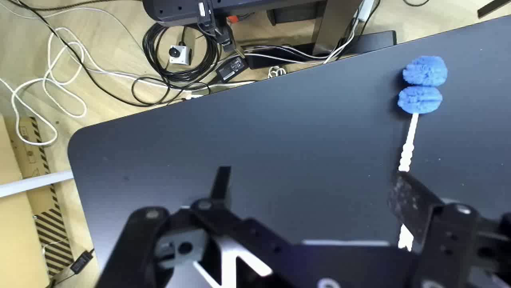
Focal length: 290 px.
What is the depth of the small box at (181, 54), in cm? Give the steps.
True size ≈ 9.1 cm
Edges: (169, 54), (189, 55)
Size in the image = √((189 − 169)² + (55 − 54)²) = 20 px
Depth = focal length × true size / size in the image = 290 × 9.1 / 20 = 131.9 cm
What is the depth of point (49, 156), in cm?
151.7
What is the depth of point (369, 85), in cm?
51.9
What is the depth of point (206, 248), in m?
0.118
